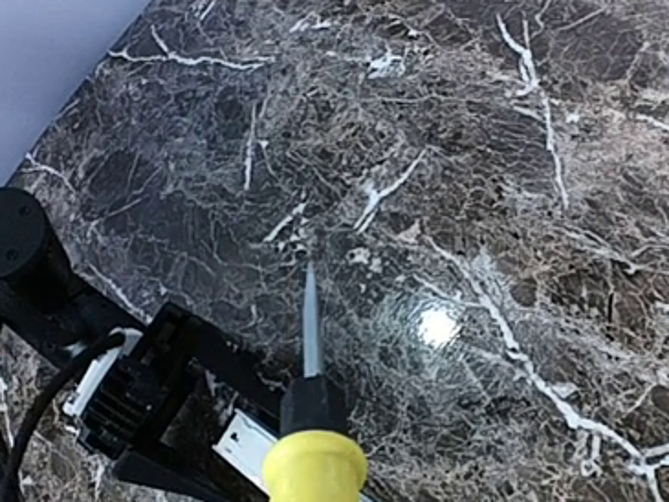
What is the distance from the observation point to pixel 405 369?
0.351 metres

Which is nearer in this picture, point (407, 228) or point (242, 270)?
point (407, 228)

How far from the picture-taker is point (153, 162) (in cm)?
55.5

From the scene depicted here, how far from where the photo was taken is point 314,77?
1.625 ft

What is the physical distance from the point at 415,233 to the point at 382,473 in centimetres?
14.6

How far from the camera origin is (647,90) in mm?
347

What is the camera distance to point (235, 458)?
350 millimetres

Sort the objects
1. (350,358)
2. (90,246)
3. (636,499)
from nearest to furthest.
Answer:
(636,499)
(350,358)
(90,246)

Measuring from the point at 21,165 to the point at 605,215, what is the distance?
65.5 cm

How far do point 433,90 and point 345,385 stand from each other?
211mm

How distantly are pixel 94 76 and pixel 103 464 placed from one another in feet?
1.541

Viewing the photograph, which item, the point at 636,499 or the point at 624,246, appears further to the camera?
the point at 624,246

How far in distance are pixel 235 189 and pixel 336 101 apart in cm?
10.4

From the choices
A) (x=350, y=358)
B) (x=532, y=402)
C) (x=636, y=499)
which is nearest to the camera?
(x=636, y=499)

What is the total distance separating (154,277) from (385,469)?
0.823 ft

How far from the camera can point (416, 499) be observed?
1.033ft

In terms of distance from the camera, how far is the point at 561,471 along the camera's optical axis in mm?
286

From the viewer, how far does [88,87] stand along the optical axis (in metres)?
0.691

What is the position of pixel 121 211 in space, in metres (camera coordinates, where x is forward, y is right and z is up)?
(0.548, -0.193, 0.036)

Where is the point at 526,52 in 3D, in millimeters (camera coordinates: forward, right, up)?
(404, 133, 136)

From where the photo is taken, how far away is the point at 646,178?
326mm

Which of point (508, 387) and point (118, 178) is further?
point (118, 178)

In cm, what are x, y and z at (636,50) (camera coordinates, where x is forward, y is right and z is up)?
(36.1, 19.6, 12.9)
